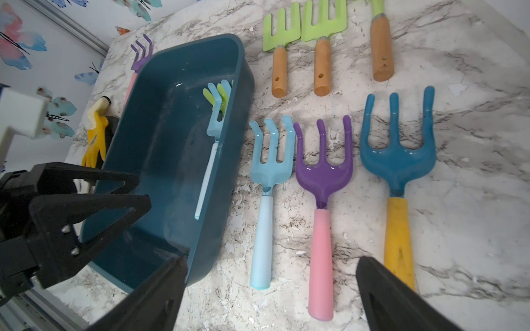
| tool-frame planar fingertip move to the wooden handle at pixel (379, 30) (cm) | right by 14.4, up by 12.5 |
| left or right from the gripper to the blue fork at pixel (398, 163) | right |
| lateral gap from the gripper to the light blue hand rake at pixel (269, 174) (cm) | right by 0.3 |
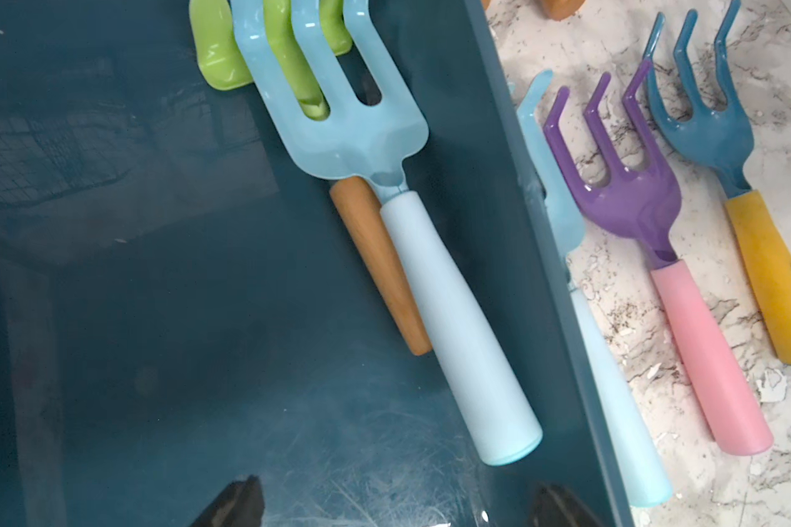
| tool-frame planar fingertip move to the wooden handle at pixel (356, 200) (cm) | left by 1.6, up by 2.7 |
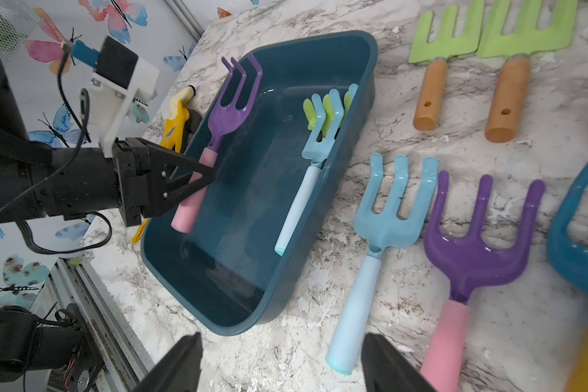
| tool-frame planar fingertip move to the wooden handle at pixel (515, 72) (cm) | right by 22.4, up by 9.8 |
